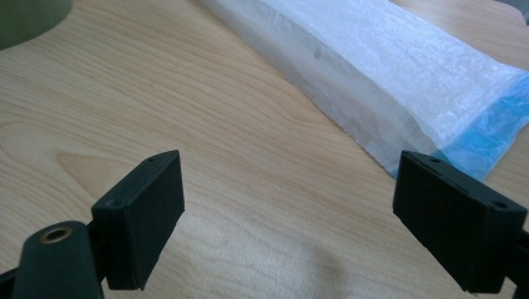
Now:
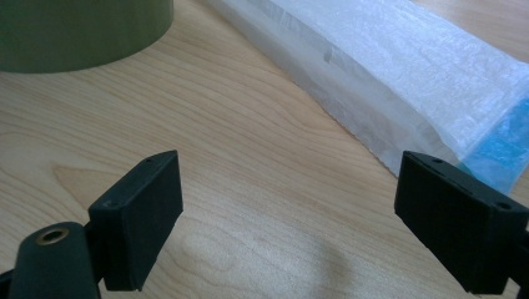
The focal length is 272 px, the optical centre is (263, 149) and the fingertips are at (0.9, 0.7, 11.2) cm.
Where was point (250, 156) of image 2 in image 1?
[243, 145]
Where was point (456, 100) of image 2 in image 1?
[438, 97]
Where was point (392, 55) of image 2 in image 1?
[380, 55]
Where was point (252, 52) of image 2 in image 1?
[247, 51]
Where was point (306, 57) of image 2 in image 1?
[297, 55]
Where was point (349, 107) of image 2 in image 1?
[338, 102]
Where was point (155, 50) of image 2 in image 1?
[154, 48]
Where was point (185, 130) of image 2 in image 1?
[182, 121]
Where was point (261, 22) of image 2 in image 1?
[255, 23]
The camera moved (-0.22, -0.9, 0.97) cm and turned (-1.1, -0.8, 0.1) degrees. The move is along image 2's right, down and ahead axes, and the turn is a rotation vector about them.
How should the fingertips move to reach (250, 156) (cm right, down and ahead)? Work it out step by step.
In image 1: (243, 145)
Lens distortion: small
With the camera's turn undone = (243, 145) rotated by (1.1, 0.8, -0.1) degrees = (247, 140)
Shift in y = 140 - 156 = -16 px
Pixels from centre = 140 - 149 = -9 px
Depth = (focal length * move down - pixels from centre * move ahead) / shift = (272 * (-0.9) - (-9) * 0.97) / (-16) = (-244.8 - (-8.73)) / (-16) = -236.07 / (-16) = 14.8 cm
Right of the camera = (x - centre x) * depth / focal length = (250 - 263) * 14.8 / 272 = -0.7 cm
Down from the camera = (y - centre y) * depth / focal length = (156 - 149) * 14.8 / 272 = 0.4 cm
Offset = (right, down, depth) - fingertips = (-0.7, 0.4, 14.8) - (0.9, 0.7, 11.2) = (-1.6, -0.3, 3.6) cm
Between the fingers? no
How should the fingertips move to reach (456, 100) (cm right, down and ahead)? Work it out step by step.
In image 1: (438, 97)
Lens distortion: small
With the camera's turn undone = (438, 97) rotated by (1.1, 0.8, -0.1) degrees = (444, 91)
Shift in x = 444 - 456 = -12 px
Pixels from centre = 444 - 263 = 181 px
Depth = (focal length * move right - pixels from centre * move ahead) / shift = (272 * (-0.22) - 181 * 0.97) / (-12) = (-59.84 - 175.57) / (-12) = -235.41 / (-12) = 19.6 cm
Right of the camera = (x - centre x) * depth / focal length = (456 - 263) * 19.6 / 272 = 13.9 cm
Down from the camera = (y - centre y) * depth / focal length = (100 - 149) * 19.6 / 272 = -3.5 cm
Offset = (right, down, depth) - fingertips = (13.9, -3.5, 19.6) - (0.9, 0.7, 11.2) = (13.0, -4.2, 8.4) cm
Between the fingers? no
